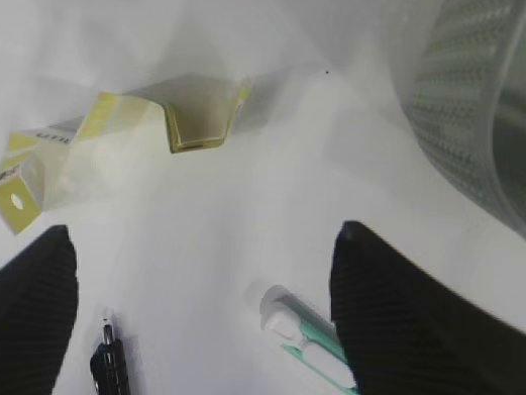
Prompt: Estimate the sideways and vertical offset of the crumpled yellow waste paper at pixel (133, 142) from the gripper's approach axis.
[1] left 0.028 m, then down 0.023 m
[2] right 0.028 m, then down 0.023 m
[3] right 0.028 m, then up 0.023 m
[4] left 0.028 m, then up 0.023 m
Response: [1] left 0.028 m, then down 0.023 m

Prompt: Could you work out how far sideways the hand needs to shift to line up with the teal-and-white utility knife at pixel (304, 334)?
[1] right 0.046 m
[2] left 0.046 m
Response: [1] right 0.046 m

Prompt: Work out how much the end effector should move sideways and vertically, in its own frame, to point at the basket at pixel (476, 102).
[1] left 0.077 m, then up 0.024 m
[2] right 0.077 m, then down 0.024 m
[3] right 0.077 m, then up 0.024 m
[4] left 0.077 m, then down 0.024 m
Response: [3] right 0.077 m, then up 0.024 m

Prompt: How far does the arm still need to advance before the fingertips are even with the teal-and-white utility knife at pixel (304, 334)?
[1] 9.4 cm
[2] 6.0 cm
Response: [2] 6.0 cm

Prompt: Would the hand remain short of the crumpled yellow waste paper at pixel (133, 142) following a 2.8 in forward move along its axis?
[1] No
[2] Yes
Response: [2] Yes

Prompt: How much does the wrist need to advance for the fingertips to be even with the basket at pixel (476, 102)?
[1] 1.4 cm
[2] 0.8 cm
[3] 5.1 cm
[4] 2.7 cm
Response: [4] 2.7 cm

